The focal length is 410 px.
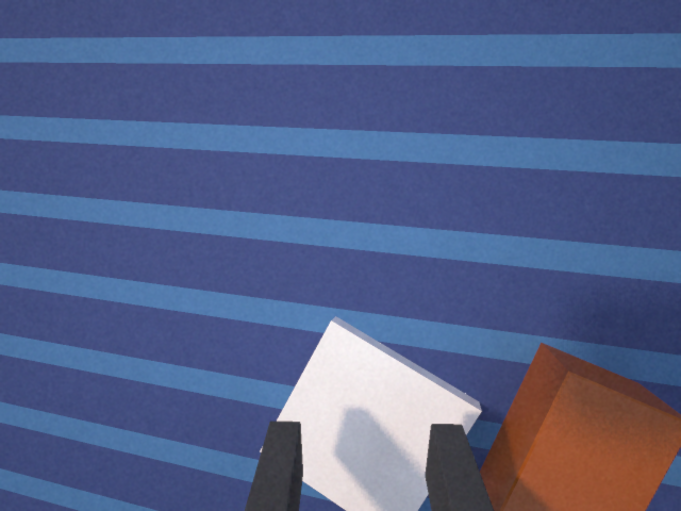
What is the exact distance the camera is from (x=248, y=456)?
6.58 inches

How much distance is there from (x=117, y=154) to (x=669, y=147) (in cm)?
20.0

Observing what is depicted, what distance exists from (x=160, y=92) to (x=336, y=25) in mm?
75

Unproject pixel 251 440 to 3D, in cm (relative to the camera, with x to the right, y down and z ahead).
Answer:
(-3.6, 7.5, 16.6)

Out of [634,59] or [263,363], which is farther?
[263,363]

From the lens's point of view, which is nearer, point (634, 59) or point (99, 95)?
point (634, 59)

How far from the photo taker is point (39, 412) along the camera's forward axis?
7.44 inches

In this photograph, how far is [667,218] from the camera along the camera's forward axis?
130 mm

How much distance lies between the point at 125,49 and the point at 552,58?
16.1cm

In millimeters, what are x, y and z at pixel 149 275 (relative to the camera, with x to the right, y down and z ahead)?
(-80, 8, 172)

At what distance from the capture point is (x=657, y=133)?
12.9 cm

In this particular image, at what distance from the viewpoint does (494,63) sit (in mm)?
138

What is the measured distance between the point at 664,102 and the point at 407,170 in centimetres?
8.1

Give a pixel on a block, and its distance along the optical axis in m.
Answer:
[580,441], 0.111 m

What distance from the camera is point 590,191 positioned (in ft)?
0.439

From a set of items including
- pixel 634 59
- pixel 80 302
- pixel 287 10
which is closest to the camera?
pixel 634 59

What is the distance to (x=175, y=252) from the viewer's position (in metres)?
0.168

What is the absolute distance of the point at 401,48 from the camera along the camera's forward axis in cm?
14.4

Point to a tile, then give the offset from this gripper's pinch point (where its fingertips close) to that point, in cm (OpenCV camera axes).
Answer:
[369,421], offset (0.3, 0.2, 2.6)
